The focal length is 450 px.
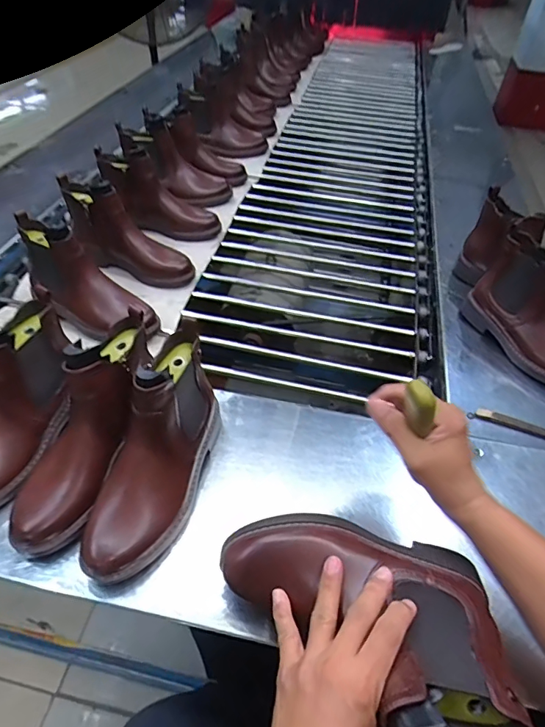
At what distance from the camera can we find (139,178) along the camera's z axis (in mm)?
900

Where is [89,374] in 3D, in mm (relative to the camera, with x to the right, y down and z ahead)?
(-196, 11, 478)

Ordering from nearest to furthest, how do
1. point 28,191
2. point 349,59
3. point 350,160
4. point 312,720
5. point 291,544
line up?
point 312,720
point 291,544
point 28,191
point 350,160
point 349,59

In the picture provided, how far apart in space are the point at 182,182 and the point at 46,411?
712mm

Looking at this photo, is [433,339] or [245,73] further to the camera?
[245,73]

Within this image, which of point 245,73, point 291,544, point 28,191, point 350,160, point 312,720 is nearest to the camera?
point 312,720

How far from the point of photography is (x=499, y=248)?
0.72m

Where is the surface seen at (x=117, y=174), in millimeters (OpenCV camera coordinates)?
(-310, -379, 895)

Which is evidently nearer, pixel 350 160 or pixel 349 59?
pixel 350 160

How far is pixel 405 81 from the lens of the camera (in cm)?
189.2

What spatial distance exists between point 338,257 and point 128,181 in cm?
48.0

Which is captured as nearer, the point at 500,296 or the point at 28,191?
the point at 500,296

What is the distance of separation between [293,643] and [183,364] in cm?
29.7

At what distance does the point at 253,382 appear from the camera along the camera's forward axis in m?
0.76

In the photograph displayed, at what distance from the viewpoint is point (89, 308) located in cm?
77.1

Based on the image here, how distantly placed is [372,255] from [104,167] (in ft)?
1.94

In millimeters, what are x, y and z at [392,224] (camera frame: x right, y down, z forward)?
(291, -338, 1083)

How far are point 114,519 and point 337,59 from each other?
2.31m

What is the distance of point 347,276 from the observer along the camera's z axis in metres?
1.01

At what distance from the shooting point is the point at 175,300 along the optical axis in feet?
2.76

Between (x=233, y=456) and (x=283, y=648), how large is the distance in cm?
25.9

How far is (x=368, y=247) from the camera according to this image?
3.392ft

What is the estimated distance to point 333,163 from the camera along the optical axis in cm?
133.3
